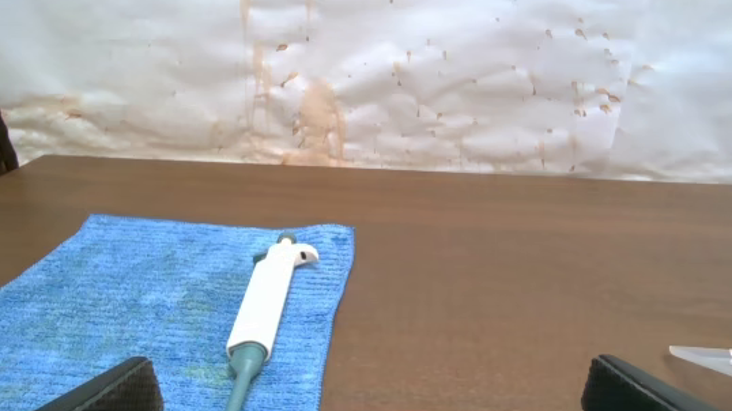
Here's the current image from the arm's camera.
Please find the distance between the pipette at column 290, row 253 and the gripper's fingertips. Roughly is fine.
Roughly 0.30 metres
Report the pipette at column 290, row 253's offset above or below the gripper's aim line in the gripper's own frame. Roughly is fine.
Down: 0.13 metres
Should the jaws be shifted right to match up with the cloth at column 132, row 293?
No
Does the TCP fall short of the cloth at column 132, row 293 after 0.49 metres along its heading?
No
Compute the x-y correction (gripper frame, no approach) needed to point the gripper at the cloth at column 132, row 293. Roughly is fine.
Left: 0.21 metres; down: 0.15 metres
